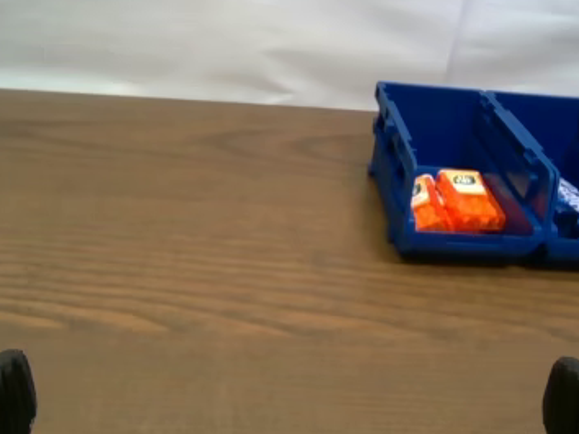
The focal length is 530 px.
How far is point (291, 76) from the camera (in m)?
0.585
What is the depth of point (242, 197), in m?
0.447
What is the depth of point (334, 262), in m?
0.383
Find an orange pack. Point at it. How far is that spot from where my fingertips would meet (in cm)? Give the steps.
Where the fingertips would meet: pixel (279, 389), depth ≈ 9.6 cm
Orange pack: pixel (473, 208), depth ≈ 38.9 cm
Forward = object depth - fingertip depth = 38.9 - 9.6 = 29.3 cm
Right of the fingertips ≈ 14.3 cm
Down from the fingertips ≈ -2.4 cm
Total distance = sqrt(forward^2 + right^2 + down^2) = sqrt(29.3^2 + 14.3^2 + (-2.4)^2) = 32.7 cm
